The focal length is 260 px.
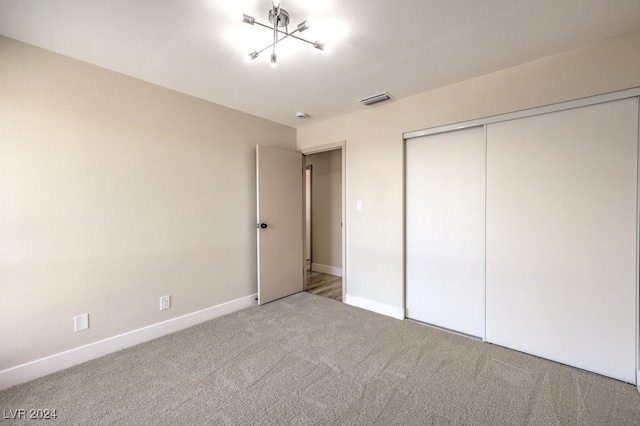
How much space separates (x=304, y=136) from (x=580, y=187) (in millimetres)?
3116

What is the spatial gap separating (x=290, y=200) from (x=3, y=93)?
2.72 meters

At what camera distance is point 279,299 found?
11.9 ft

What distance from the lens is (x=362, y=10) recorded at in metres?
1.63

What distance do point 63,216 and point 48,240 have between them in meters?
0.20

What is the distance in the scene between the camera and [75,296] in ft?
7.09

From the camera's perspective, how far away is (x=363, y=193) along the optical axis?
11.0ft

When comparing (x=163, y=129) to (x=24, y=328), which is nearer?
(x=24, y=328)

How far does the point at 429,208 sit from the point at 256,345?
222 centimetres

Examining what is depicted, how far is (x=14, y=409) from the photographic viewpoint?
167cm

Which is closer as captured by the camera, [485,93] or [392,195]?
[485,93]

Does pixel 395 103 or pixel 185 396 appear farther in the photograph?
pixel 395 103

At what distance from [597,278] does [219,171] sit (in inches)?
141

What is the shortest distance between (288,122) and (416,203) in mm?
2105

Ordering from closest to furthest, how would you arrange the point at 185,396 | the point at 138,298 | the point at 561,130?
the point at 185,396 < the point at 561,130 < the point at 138,298

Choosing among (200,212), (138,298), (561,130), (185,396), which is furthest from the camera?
(200,212)

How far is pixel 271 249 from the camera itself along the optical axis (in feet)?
11.6

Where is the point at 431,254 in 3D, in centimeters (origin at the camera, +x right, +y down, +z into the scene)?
(120, 45, 285)

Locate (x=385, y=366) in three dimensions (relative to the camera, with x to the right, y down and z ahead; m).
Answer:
(0.52, 1.22, 2.10)

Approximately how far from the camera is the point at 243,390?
1.83 metres

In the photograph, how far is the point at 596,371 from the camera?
1.99 m

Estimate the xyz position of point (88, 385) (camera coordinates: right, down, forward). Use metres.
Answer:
(-1.65, 1.23, 1.89)

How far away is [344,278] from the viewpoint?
11.6 ft
